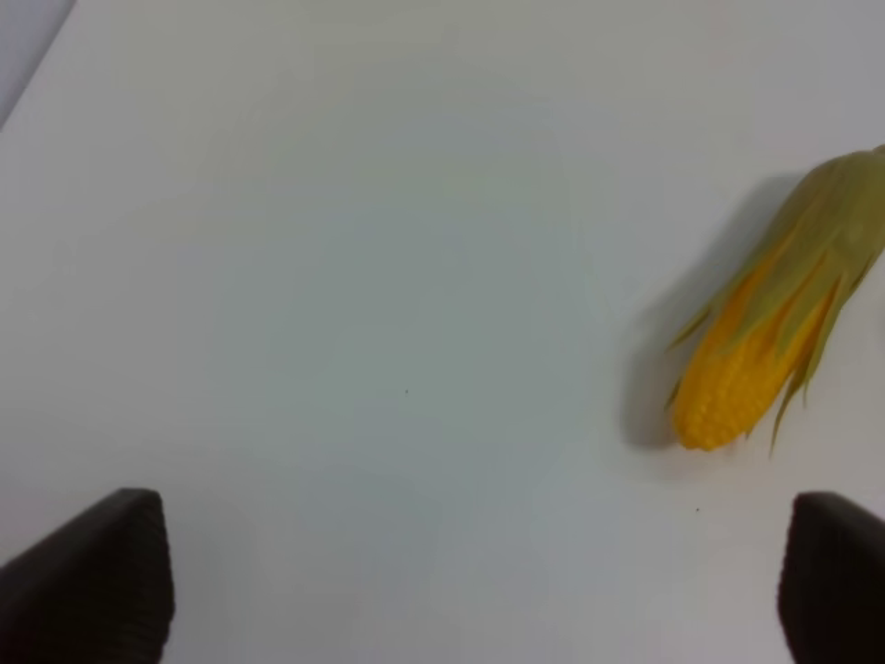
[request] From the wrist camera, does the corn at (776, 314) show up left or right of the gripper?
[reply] right
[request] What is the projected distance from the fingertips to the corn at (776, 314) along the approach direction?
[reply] 23.1 cm
